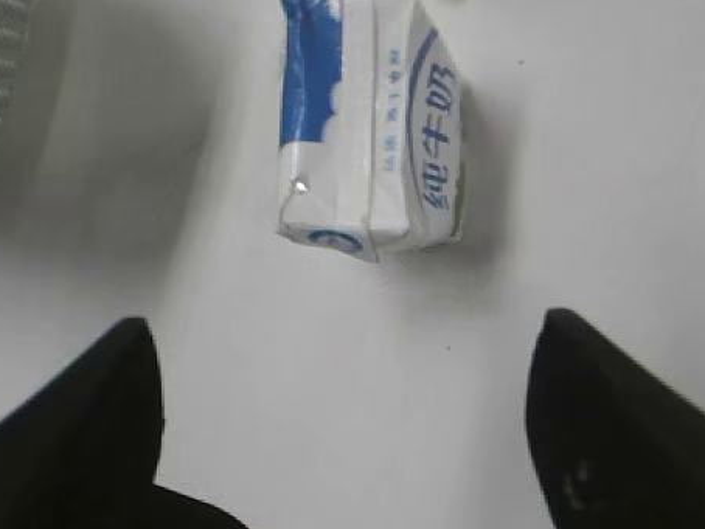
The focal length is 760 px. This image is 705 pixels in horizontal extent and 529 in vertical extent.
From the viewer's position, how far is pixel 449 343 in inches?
11.43

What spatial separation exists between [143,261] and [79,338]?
0.043m

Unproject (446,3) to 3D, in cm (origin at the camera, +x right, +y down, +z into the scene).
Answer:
(3.7, -10.2, 29.3)

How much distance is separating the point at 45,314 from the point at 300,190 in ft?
0.589

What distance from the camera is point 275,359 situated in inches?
12.00

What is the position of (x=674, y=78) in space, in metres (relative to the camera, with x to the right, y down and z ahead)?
(0.117, -0.068, 0.275)

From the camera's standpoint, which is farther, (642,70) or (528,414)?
(642,70)

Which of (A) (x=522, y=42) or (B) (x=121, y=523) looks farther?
(A) (x=522, y=42)

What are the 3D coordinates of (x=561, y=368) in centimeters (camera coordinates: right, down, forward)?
(2.9, 1.4, 10.6)

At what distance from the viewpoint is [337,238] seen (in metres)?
0.198

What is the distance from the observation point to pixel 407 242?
208mm

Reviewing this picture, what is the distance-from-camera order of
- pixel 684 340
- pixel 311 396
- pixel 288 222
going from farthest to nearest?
1. pixel 311 396
2. pixel 684 340
3. pixel 288 222

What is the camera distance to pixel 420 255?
29.3 centimetres

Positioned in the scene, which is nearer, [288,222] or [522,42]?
[288,222]

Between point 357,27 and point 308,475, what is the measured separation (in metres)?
0.178

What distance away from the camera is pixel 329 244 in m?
0.203

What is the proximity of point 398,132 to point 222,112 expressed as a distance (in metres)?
0.136

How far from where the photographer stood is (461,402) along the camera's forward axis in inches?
11.38

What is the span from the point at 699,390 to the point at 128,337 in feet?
0.738

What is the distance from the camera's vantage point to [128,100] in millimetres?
321

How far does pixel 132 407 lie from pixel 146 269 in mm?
216

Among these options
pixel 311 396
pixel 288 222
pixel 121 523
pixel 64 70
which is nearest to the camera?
pixel 121 523

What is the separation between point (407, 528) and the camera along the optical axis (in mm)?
293
